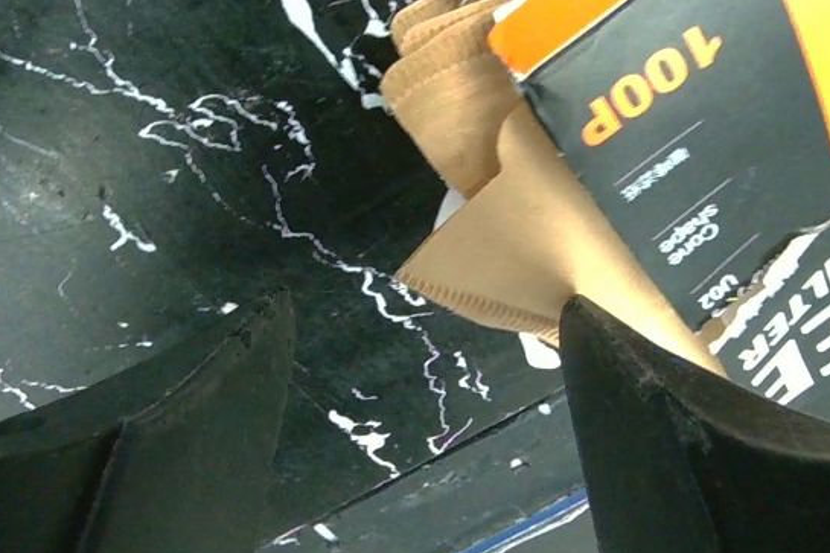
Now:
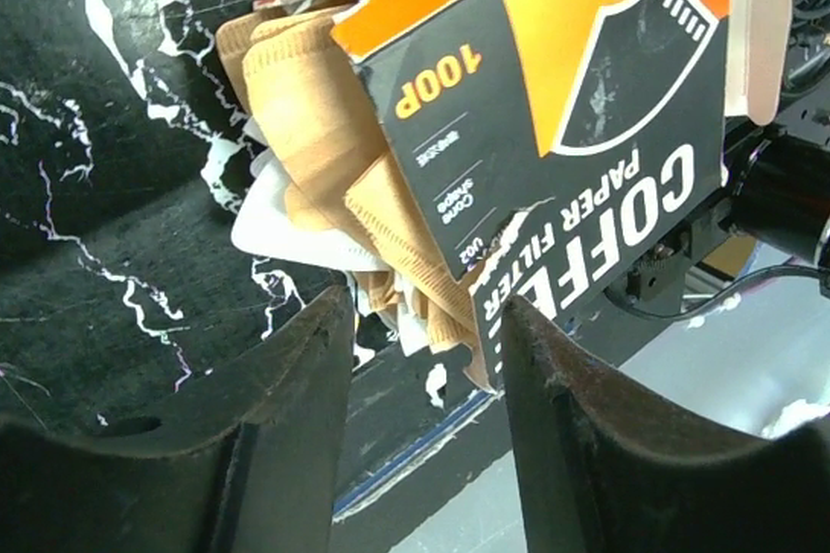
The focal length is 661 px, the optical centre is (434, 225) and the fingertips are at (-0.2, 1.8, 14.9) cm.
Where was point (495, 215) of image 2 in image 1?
[759, 243]
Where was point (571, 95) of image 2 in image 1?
out of view
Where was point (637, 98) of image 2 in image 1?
out of view
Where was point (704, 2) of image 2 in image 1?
out of view
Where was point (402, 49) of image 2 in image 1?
[587, 52]
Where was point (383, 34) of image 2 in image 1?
[557, 35]
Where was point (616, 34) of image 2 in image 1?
out of view
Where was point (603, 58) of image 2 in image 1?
out of view
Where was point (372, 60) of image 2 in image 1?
[541, 75]
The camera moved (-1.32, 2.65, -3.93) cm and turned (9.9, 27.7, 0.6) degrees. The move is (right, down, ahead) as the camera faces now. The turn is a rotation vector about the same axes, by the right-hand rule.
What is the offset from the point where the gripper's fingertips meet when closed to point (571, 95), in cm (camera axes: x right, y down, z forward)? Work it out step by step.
In image 1: out of view, so can't triangulate
Estimated depth ≈ 18.5 cm
Right of the camera = (x - centre x) * depth / focal length = (571 - 434) * 18.5 / 661 = 3.8 cm
Down from the camera = (y - centre y) * depth / focal length = (95 - 225) * 18.5 / 661 = -3.6 cm
Offset = (right, down, depth) - fingertips = (3.8, -3.6, 18.5) - (-0.2, 1.8, 14.9) = (4.0, -5.4, 3.6) cm
Between the fingers? no
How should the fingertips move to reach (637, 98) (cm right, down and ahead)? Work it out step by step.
In image 1: out of view, so can't triangulate
Estimated depth ≈ 20.7 cm
Right of the camera = (x - centre x) * depth / focal length = (637 - 434) * 20.7 / 661 = 6.4 cm
Down from the camera = (y - centre y) * depth / focal length = (98 - 225) * 20.7 / 661 = -4.0 cm
Offset = (right, down, depth) - fingertips = (6.4, -4.0, 20.7) - (-0.2, 1.8, 14.9) = (6.6, -5.8, 5.8) cm
Between the fingers? no
